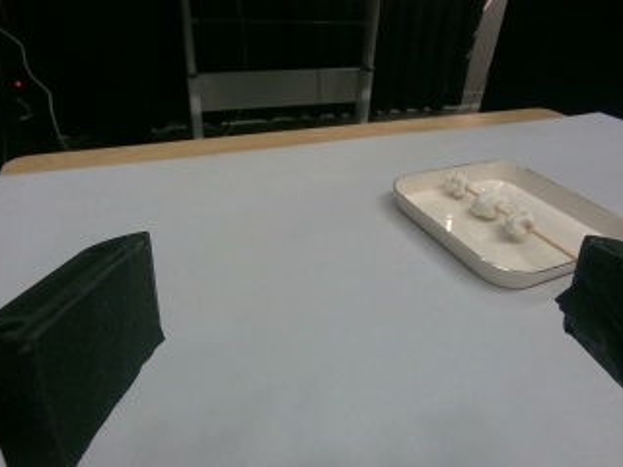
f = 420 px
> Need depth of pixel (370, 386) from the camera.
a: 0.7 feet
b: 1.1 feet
a
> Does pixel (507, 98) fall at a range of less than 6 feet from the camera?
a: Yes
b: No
a
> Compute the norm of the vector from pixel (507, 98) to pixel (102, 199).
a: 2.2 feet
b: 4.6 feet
b
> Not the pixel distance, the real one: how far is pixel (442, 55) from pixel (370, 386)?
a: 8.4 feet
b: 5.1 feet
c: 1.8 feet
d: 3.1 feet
a
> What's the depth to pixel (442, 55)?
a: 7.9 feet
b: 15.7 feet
a
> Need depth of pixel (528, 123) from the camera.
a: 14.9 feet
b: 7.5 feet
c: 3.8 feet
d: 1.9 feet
d
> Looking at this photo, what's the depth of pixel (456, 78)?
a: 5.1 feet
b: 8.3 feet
b
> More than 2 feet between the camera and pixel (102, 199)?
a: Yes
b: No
b
